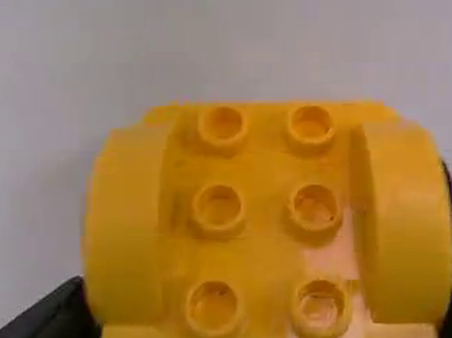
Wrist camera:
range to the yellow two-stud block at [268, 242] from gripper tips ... 0.017 m
